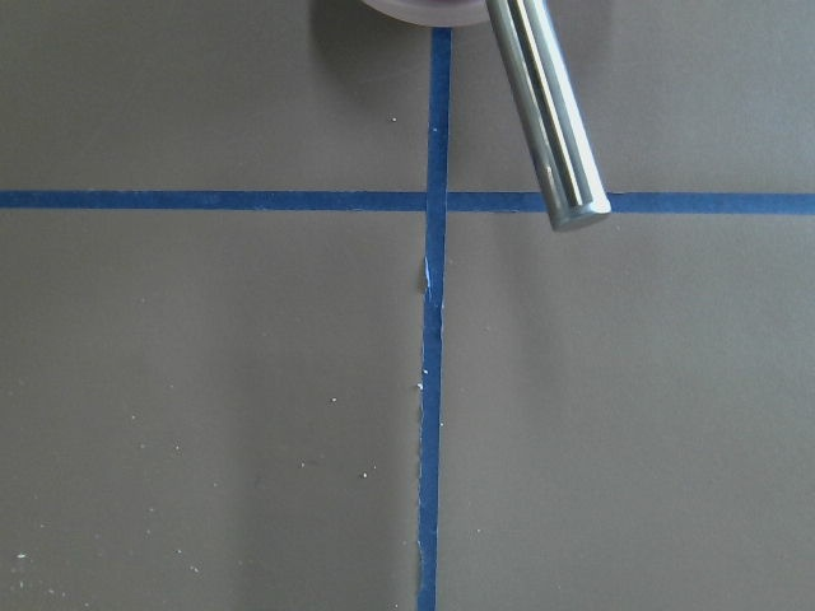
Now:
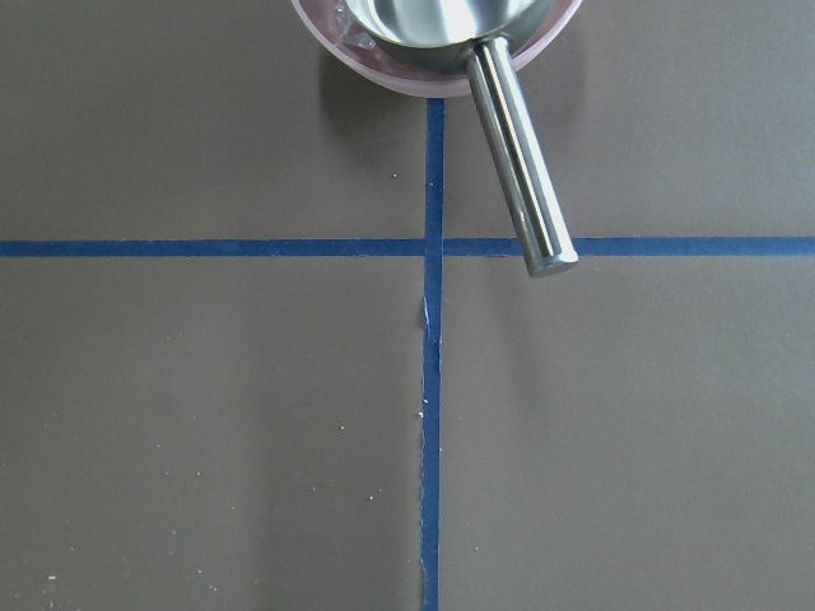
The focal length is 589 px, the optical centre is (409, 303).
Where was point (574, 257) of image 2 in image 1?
[607, 207]
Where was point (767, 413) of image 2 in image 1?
[800, 388]
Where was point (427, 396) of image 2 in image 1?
[427, 366]
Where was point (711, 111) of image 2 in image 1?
[752, 50]
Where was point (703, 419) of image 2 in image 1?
[730, 394]
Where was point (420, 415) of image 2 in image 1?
[419, 387]
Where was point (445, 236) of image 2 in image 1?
[449, 188]
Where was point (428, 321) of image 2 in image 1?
[429, 284]
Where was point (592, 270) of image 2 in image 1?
[613, 229]
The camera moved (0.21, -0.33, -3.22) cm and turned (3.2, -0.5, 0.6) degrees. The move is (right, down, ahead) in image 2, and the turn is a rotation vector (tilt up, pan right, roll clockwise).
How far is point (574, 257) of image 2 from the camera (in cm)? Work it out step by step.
Match in image 1: (607, 207)
Lens distortion: small
With the camera's turn undone = (607, 207) rotated by (-3.2, 0.5, -0.6) degrees = (610, 238)
Parallax in x = 610 - 574 = 36 px
Pixels from centre = 610 - 409 = 201 px
Depth = (focal length * move right - pixels from centre * move ahead) / parallax = (589 * 0.21 - 201 * (-3.22)) / 36 = (123.69 - (-647.22)) / 36 = 770.91 / 36 = 21.4 cm
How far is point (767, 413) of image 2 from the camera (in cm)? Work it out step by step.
Match in image 1: (800, 388)
Lens distortion: small
With the camera's turn undone = (800, 388) rotated by (-3.2, 0.5, -0.6) degrees = (812, 418)
Parallax in x = 812 - 767 = 45 px
Pixels from centre = 812 - 409 = 403 px
Depth = (focal length * move right - pixels from centre * move ahead) / parallax = (589 * 0.21 - 403 * (-3.22)) / 45 = (123.69 - (-1297.66)) / 45 = 1421.35 / 45 = 31.6 cm
